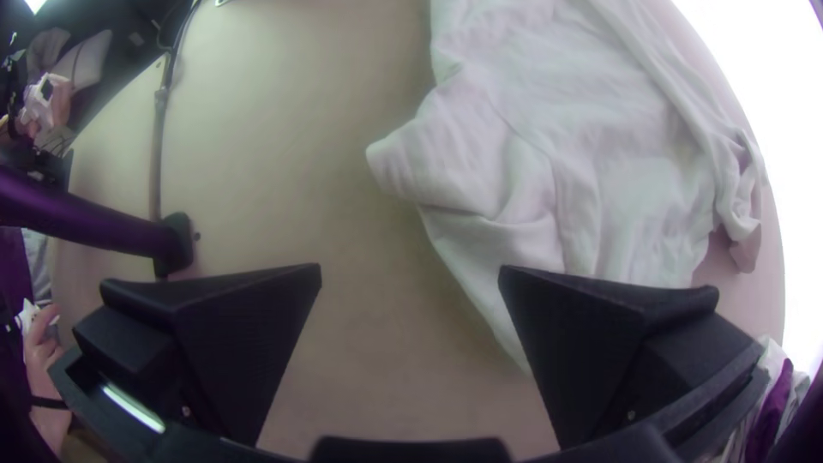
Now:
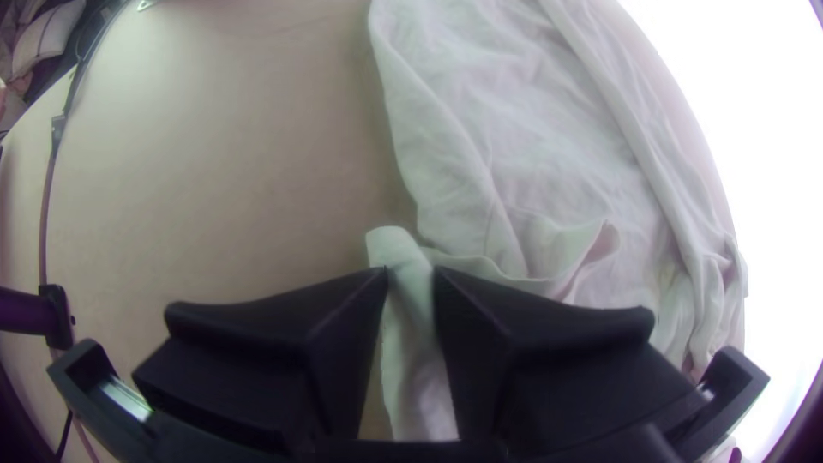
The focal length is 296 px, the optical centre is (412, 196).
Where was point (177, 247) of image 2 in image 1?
[319, 141]
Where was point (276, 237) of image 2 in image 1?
[399, 120]
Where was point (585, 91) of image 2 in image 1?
[592, 20]
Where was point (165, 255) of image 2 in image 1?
[308, 149]
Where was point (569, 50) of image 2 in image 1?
out of view
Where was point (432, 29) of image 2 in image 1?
out of view
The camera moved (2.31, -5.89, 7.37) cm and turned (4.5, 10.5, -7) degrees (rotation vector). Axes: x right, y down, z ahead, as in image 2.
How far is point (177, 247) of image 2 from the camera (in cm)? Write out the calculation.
Match in image 1: (319, 141)
Lens distortion: too large to triangulate
Depth ~ 11.2 cm
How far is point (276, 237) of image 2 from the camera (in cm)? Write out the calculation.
Match in image 1: (399, 120)
Lens distortion: too large to triangulate
Depth ~ 12.6 cm
